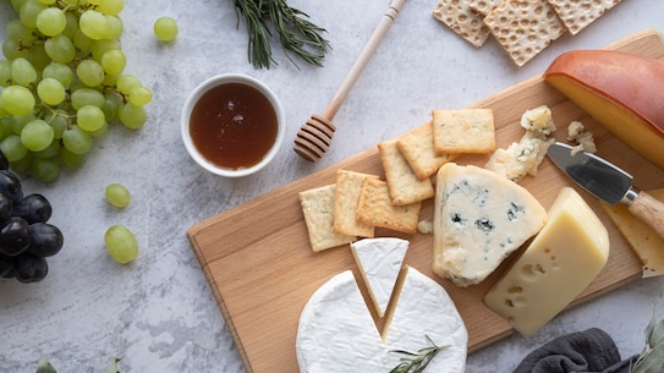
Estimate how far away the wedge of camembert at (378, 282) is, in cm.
78.7
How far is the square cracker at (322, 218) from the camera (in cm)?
79.8
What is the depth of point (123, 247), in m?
0.79
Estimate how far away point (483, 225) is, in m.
0.78
